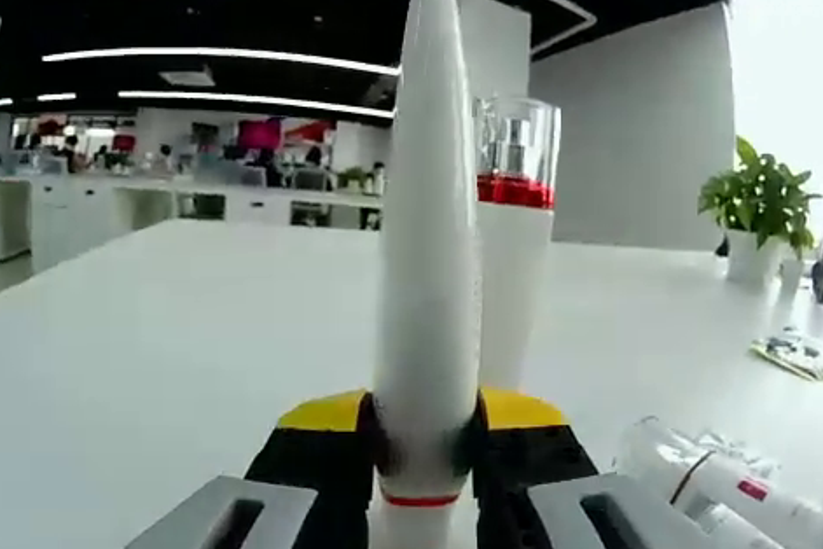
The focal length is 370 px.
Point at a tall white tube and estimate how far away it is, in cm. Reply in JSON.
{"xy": [425, 380], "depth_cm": 8.6}
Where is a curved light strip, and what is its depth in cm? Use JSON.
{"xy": [360, 109], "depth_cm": 507.6}
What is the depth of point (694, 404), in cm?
17.9
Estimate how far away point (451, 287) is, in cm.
8.7
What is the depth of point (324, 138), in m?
4.966
